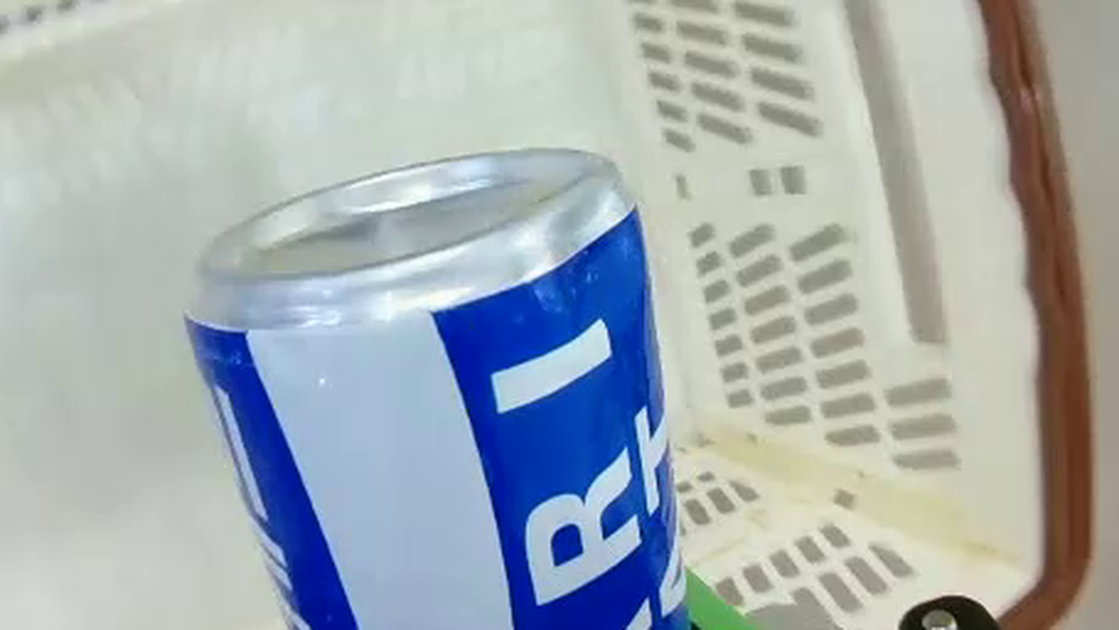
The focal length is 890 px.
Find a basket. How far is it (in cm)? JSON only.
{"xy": [35, 20], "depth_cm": 24.5}
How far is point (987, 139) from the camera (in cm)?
19.7
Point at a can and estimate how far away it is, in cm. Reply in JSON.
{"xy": [424, 340], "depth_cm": 7.8}
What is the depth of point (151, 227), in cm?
31.2
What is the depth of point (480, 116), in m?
0.349
